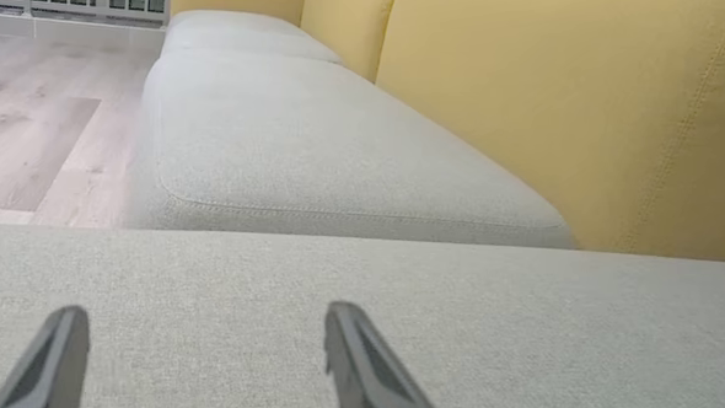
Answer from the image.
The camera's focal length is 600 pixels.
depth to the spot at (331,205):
74.6 cm
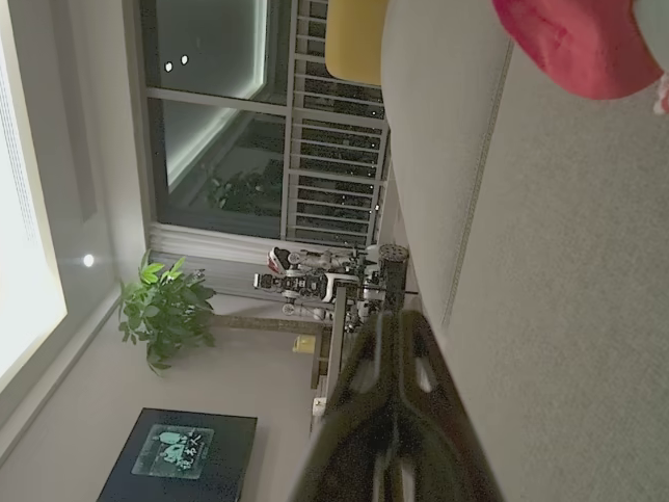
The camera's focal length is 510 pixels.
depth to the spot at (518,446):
30.1 cm
